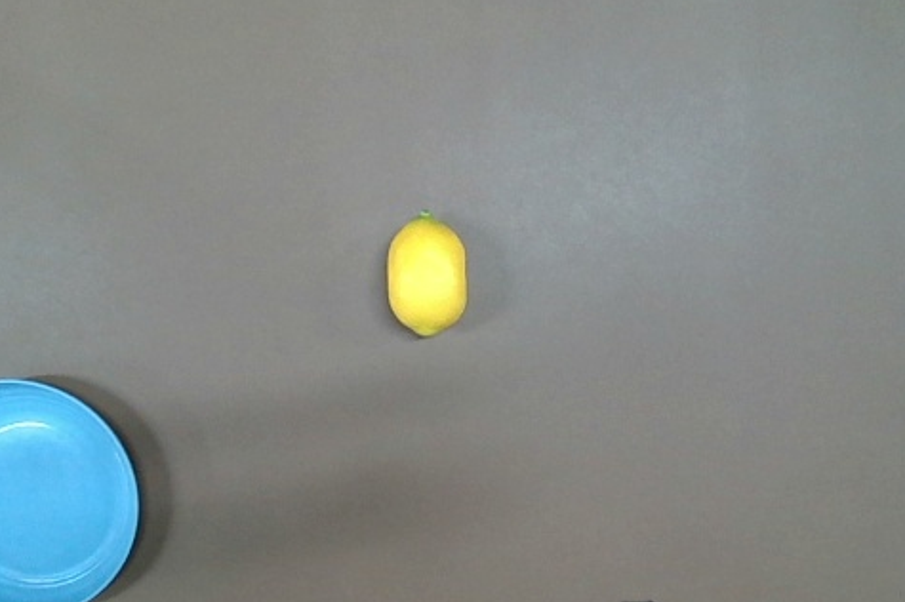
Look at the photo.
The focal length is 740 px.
Question: Scanned at equal distance, which of the lemon located at (425,261) or the blue plate located at (16,486) would fill more pixels of a time-of-flight sensor's image?
Answer: the blue plate

Question: In the sentence 'the blue plate located at (16,486) is ___ than the lemon located at (425,261)', which word makes the sentence false, smaller or bigger?
Answer: smaller

